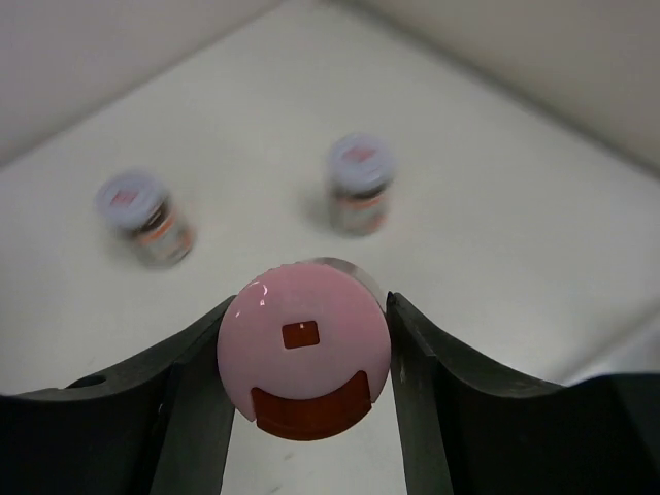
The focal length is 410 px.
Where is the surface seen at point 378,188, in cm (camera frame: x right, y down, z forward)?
(4.3, -5.8, 37.8)

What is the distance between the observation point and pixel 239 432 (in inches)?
13.82

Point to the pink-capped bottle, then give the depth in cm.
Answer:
[305,349], 10.6 cm

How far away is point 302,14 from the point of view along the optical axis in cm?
61.8

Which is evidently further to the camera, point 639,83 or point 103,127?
point 103,127

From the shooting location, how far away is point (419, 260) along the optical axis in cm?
41.5

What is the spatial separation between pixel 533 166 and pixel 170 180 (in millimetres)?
422

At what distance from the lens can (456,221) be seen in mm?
433

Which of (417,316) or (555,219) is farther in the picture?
(555,219)

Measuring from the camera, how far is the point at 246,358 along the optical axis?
0.106m

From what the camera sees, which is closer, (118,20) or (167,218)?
(167,218)

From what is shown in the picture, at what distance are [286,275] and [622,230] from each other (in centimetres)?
43.6

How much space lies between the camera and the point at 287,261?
0.424 metres

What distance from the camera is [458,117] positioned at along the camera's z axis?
50.0 cm

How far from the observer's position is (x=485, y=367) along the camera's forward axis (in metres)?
0.079

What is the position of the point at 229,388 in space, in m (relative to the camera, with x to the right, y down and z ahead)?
(-0.027, 0.036, 0.107)

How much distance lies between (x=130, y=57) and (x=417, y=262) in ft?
1.631

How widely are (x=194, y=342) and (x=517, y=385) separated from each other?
0.231ft
